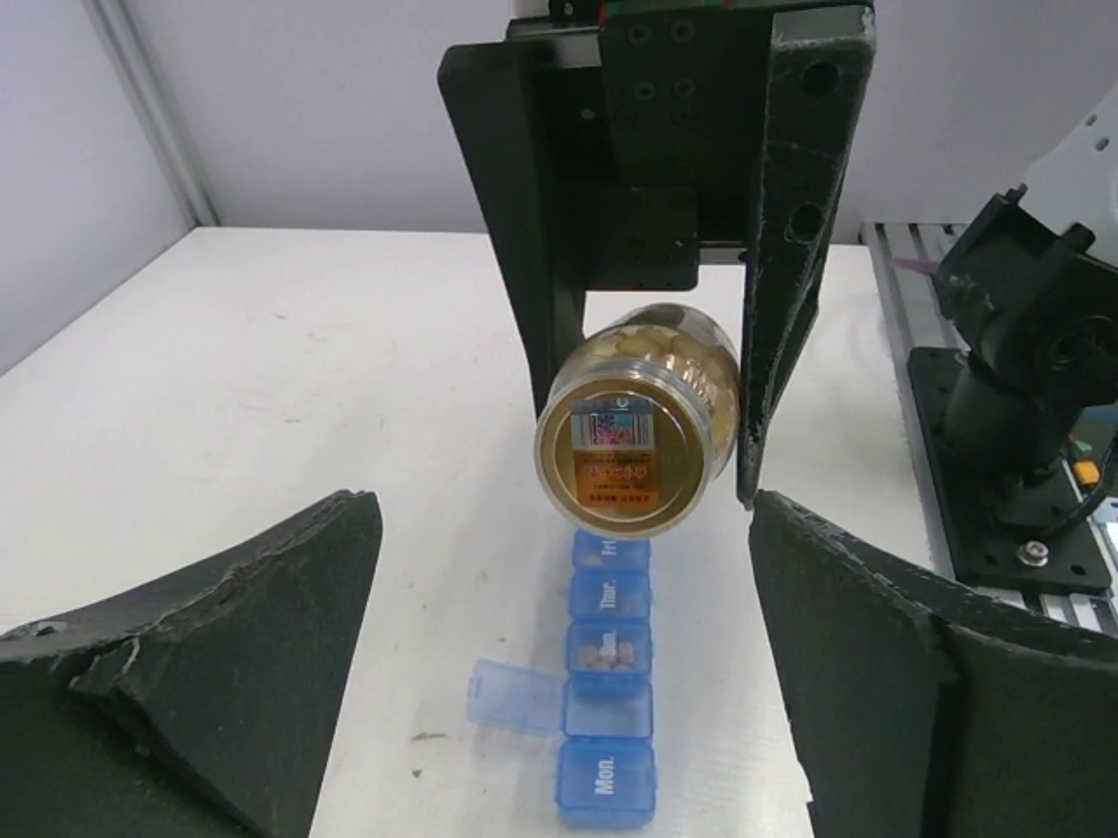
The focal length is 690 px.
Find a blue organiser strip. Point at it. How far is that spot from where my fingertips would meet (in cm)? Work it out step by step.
Where the fingertips would meet: pixel (560, 509), depth ≈ 14.9 cm
Blue organiser strip: pixel (608, 699), depth ≈ 29.5 cm
Ahead = object depth − fingertip depth = 29.5 − 14.9 = 14.6 cm
Right of the fingertips ≈ 2.1 cm
Down from the fingertips ≈ 10.0 cm
Straight-line distance = √(ahead² + right² + down²) = √(14.6² + 2.1² + 10.0²) = 17.8 cm
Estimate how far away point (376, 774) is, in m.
0.301
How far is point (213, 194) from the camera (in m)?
0.772
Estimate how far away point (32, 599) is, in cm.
38.8
